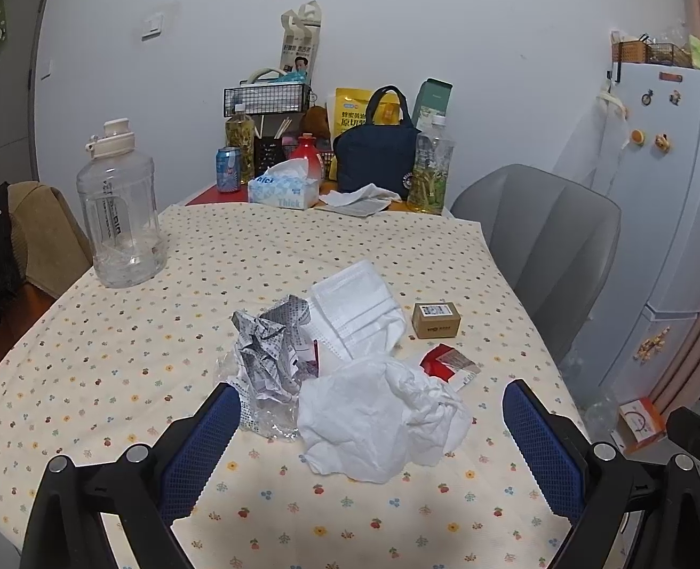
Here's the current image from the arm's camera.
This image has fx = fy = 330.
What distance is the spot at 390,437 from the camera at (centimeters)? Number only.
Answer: 20.0
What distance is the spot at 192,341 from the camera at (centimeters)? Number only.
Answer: 31.6
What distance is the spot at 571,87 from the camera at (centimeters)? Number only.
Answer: 87.8
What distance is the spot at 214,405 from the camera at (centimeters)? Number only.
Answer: 9.2
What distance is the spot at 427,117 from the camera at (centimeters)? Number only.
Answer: 94.8
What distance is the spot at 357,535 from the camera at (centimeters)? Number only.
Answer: 16.8
